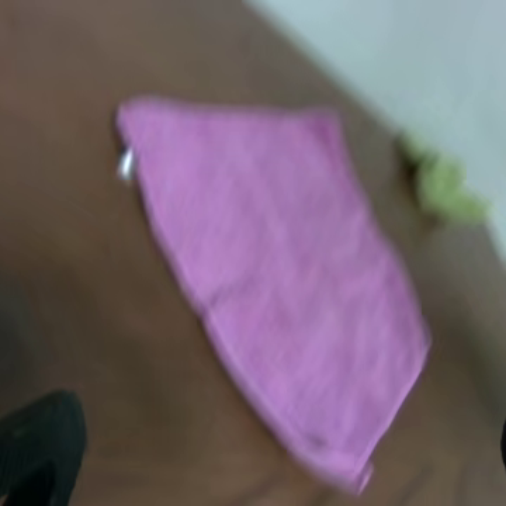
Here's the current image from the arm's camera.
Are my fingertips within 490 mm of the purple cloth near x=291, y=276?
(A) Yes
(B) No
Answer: (A)
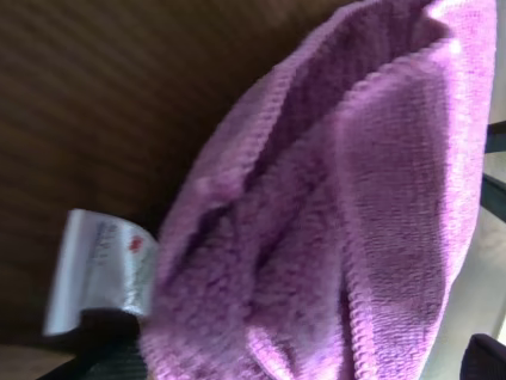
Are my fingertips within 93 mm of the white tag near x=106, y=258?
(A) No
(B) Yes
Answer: (B)
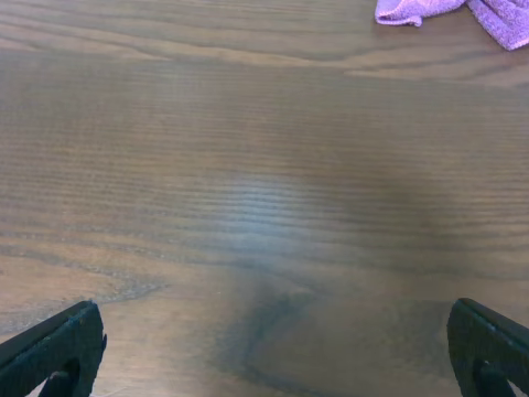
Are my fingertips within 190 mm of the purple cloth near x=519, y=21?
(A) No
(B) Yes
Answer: (A)
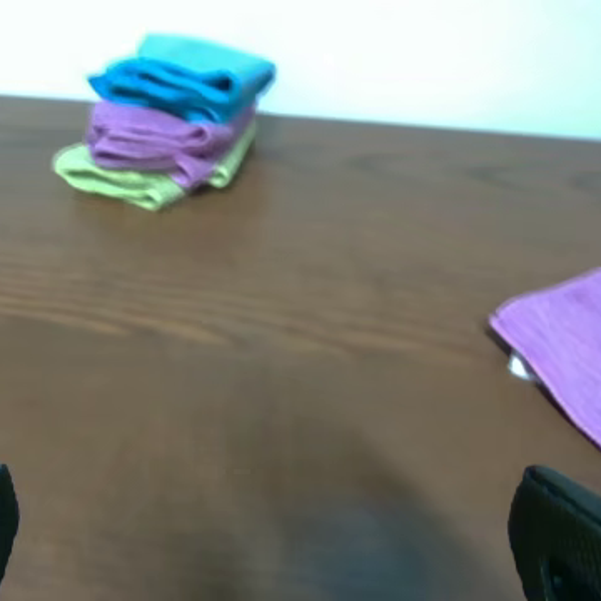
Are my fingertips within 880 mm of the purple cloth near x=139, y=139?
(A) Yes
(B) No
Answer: (A)
